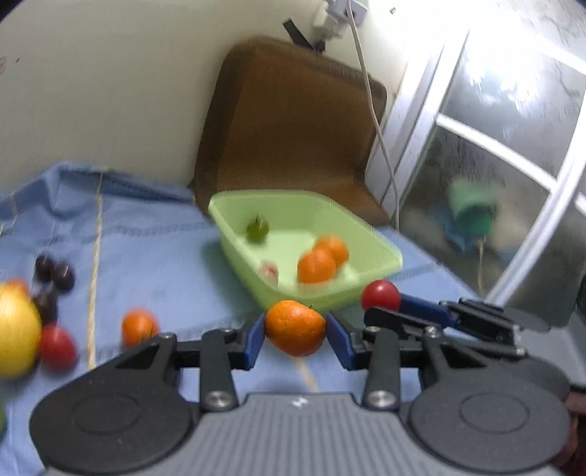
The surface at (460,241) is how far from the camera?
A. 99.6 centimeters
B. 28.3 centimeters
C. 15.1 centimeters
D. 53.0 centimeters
D. 53.0 centimeters
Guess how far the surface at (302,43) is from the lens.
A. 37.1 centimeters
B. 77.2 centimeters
A. 37.1 centimeters
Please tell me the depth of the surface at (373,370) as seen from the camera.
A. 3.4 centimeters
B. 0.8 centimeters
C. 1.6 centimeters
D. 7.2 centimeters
D. 7.2 centimeters
